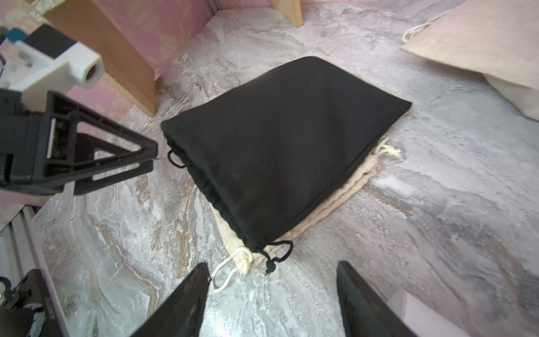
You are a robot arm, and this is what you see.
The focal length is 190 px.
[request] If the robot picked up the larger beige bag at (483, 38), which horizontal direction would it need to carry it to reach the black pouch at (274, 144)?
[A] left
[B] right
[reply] [A] left
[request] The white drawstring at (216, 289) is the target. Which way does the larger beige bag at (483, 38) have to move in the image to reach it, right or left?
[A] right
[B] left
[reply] [B] left
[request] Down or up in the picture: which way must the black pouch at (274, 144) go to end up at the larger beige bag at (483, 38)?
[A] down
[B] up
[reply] [B] up
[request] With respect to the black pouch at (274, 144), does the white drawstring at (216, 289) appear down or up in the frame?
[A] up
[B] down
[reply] [B] down
